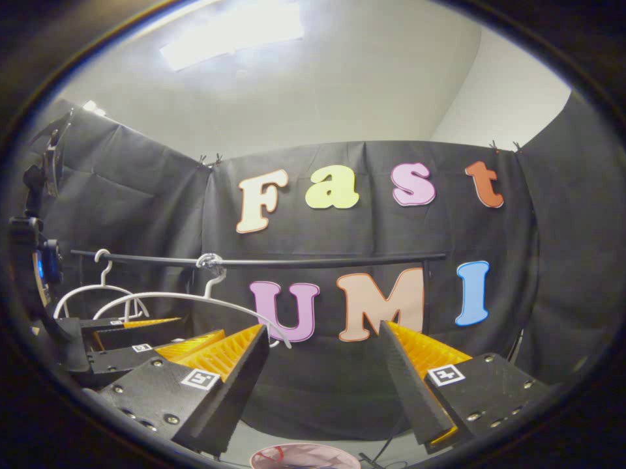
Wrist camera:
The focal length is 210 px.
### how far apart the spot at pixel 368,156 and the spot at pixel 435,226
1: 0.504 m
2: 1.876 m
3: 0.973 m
1

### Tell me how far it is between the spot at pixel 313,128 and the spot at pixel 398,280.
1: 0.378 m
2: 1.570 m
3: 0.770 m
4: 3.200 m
2

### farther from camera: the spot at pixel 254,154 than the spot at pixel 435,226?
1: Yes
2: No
1

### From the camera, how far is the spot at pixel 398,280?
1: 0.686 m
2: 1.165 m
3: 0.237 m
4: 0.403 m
1

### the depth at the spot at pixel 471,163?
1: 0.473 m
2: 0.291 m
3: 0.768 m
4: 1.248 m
3

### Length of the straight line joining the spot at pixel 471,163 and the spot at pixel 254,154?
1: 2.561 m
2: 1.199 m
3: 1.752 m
2

